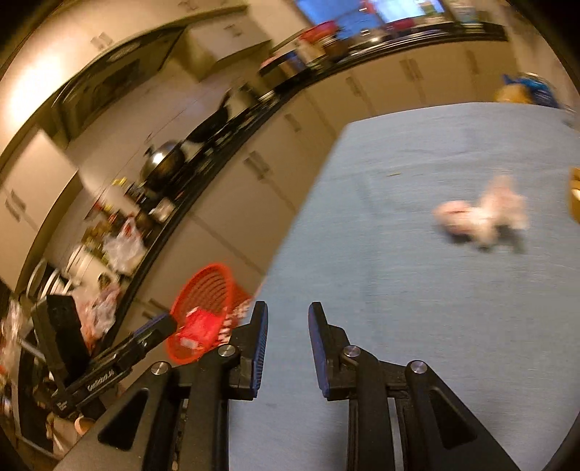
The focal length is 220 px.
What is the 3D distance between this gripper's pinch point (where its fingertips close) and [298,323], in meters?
0.115

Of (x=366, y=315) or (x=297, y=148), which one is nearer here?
(x=366, y=315)

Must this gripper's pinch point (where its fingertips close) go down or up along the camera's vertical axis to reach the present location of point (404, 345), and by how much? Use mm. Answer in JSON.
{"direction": "down", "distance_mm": 44}

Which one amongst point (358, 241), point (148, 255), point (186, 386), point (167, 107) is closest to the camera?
point (186, 386)

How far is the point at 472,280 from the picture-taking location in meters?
0.145

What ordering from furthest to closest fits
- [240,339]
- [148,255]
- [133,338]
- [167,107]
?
1. [167,107]
2. [148,255]
3. [133,338]
4. [240,339]

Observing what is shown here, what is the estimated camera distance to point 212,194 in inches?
34.16

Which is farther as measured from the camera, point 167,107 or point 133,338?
point 167,107

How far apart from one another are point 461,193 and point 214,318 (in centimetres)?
49.2

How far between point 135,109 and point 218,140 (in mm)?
684

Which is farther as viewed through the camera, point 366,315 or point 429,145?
point 429,145

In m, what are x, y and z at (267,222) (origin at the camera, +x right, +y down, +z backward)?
(-0.089, -0.136, -1.088)

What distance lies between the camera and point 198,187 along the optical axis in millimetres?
814

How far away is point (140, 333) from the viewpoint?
6.44 inches

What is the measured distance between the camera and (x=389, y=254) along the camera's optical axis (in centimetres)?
21.7

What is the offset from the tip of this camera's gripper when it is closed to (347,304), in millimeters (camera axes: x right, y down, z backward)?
(61, 19, -85)

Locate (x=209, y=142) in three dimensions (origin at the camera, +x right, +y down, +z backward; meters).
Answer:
(-0.450, -0.634, -1.143)

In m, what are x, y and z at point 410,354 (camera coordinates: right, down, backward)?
(0.103, 0.086, -0.148)

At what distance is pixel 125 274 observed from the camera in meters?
0.759

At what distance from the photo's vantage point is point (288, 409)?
0.575 feet

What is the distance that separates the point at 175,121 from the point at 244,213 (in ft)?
2.962

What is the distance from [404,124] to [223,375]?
471 millimetres

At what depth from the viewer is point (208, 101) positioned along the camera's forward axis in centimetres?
131.1

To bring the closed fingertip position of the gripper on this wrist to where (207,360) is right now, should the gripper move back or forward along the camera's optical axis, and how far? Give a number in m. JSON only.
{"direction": "back", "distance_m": 0.057}

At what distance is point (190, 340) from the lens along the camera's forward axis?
0.370m

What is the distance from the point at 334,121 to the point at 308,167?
1.546ft

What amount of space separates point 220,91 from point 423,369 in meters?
1.913
